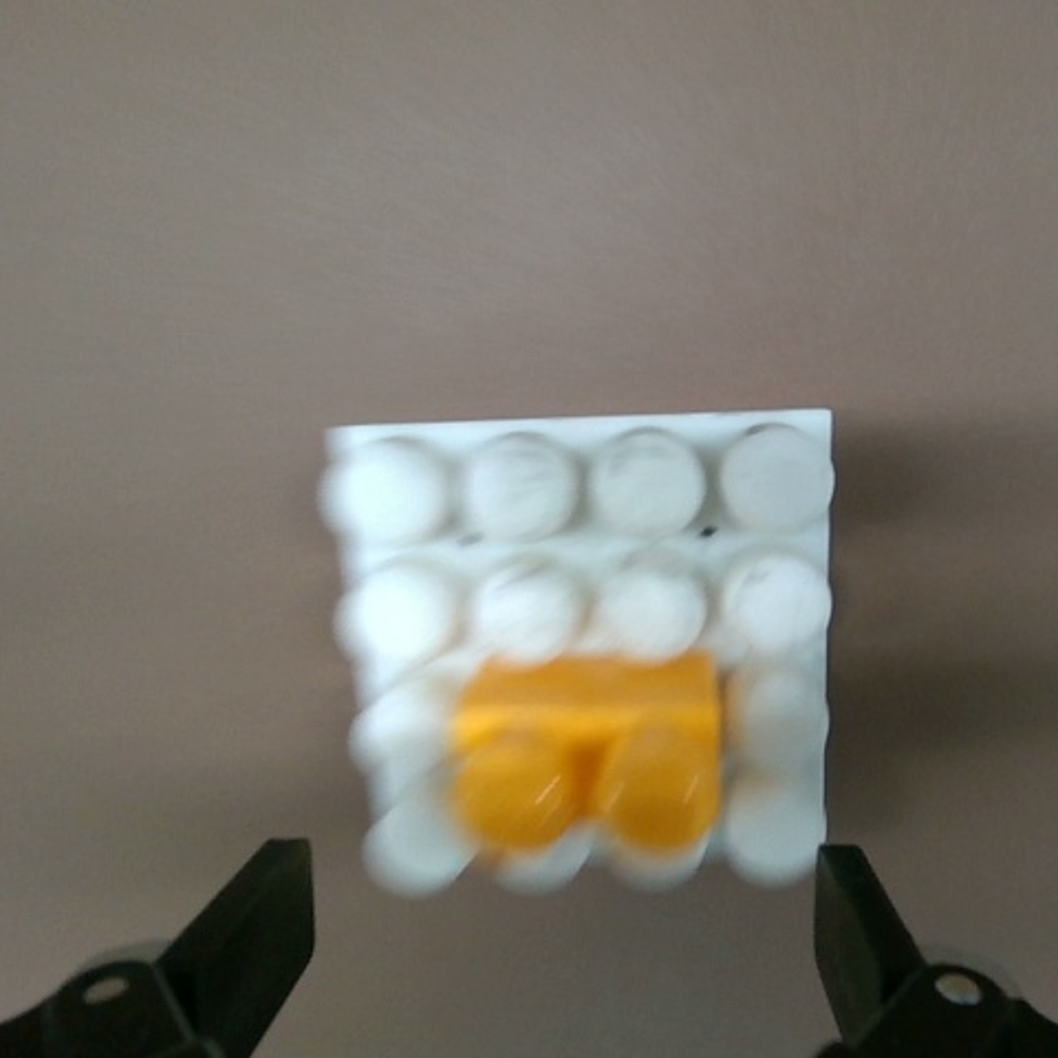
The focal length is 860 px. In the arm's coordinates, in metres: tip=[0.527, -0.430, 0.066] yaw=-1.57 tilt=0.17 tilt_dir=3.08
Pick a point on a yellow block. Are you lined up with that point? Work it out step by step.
Yellow block: pixel (585, 748)
Spot straight below the gripper: (577, 774)
Error right in the image ≈ 0.002 m
Error up in the image ≈ 0.003 m
Image right, in the arm's axes = (cos(yaw), sin(yaw)) = (cos(-1.57), sin(-1.57)) = (0.001, -1.000)
Image up, in the arm's axes = (-sin(yaw), cos(yaw)) = (1.000, 0.001)
Move = error right × image right + error up × image up = 0.002 × (0.001, -1.000) + 0.003 × (1.000, 0.001) = (0.003, -0.002) m
Goal = tip + move = (0.527, -0.430) + (0.003, -0.002) = (0.530, -0.432) m
Length of the move = √(0.003² + (-0.002)²) = 0.004 m
Lined up (within 0.02 m)? 0.004 < 0.02, so yes
